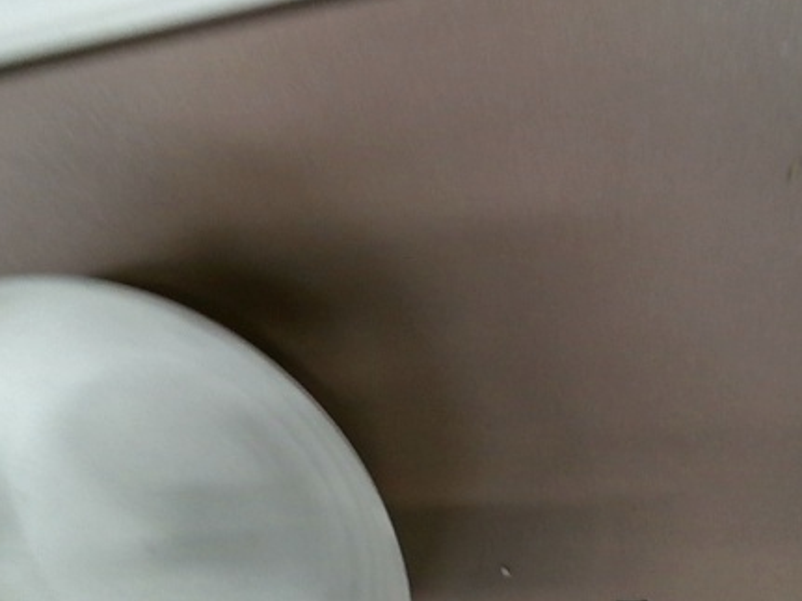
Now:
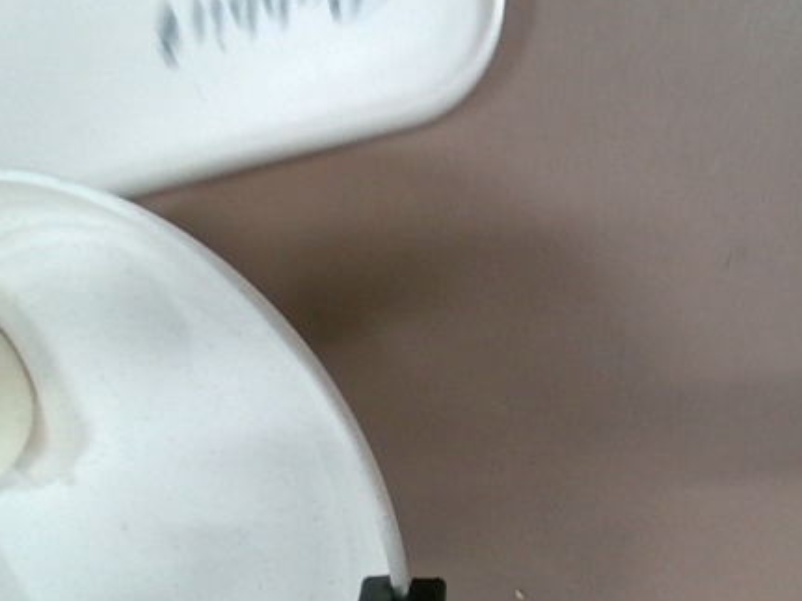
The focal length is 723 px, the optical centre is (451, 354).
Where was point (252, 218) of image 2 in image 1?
[203, 86]
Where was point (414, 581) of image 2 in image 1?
on the gripper
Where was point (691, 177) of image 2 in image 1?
[753, 55]
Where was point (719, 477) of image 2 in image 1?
[754, 436]
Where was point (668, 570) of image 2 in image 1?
[683, 546]
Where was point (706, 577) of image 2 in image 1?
[727, 557]
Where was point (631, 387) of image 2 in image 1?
[657, 321]
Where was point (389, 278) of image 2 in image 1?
[369, 169]
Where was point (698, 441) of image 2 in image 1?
[733, 391]
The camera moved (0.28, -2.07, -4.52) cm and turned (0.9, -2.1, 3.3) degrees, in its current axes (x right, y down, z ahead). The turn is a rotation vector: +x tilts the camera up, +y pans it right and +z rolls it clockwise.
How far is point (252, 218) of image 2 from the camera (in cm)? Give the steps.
Match in image 1: (203, 86)
Lens distortion: small
Corrected for the turn = (203, 86) rotated by (-0.9, 2.1, -3.3) degrees = (219, 116)
Disparity in y = 116 − 218 = -102 px
Pixels from centre = 116 − 354 = -238 px
Depth = (focal length × move down − pixels from centre × move ahead) ÷ disparity = (723 × (-2.07) − (-238) × (-4.52)) ÷ (-102) = (-1496.61 − 1075.76) ÷ (-102) = -2572.37 ÷ (-102) = 25.2 cm
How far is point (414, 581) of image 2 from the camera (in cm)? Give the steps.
Match in image 1: it moves with the camera, so can't triangulate
Depth ≈ 15.6 cm
